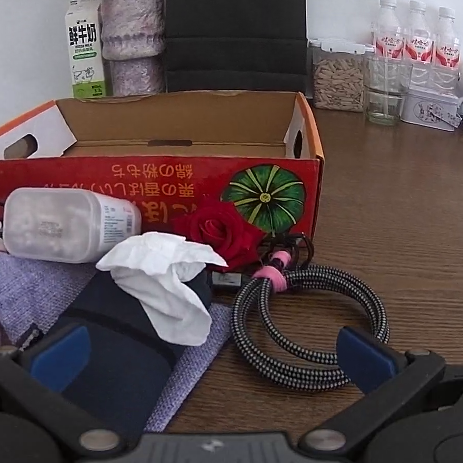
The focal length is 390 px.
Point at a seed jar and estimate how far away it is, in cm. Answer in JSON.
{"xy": [338, 79], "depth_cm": 62.7}
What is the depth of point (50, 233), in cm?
20.7
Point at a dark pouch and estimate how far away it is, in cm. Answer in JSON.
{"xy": [109, 328], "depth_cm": 18.1}
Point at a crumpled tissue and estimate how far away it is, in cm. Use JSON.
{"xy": [167, 282], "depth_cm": 18.5}
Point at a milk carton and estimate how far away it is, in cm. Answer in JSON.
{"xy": [82, 49], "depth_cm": 70.5}
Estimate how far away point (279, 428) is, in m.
0.17
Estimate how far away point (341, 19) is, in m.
0.65
